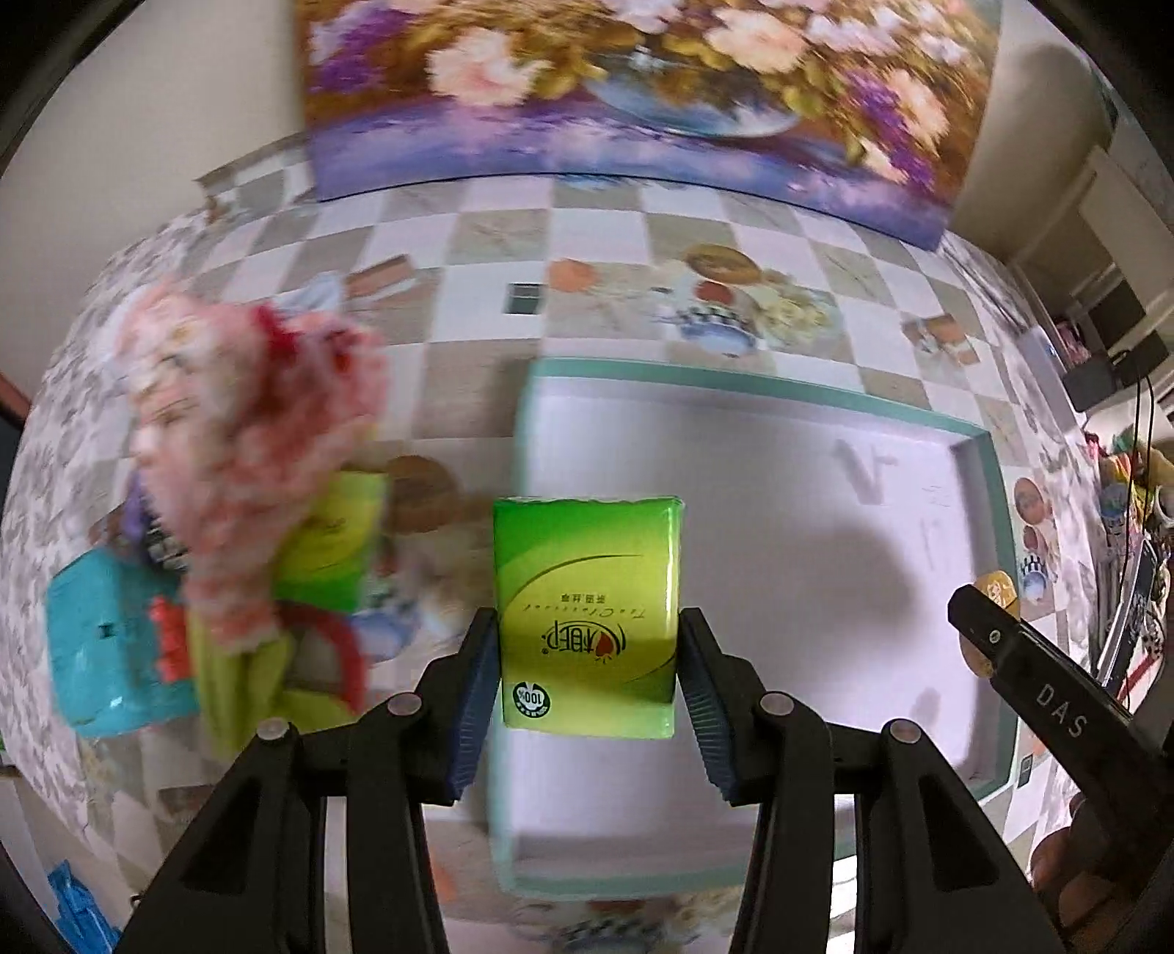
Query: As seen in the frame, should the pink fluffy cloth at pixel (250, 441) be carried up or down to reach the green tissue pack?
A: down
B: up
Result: A
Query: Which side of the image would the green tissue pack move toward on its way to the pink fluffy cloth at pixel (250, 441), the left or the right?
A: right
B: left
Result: B
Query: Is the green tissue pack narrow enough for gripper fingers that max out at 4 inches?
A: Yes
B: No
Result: A
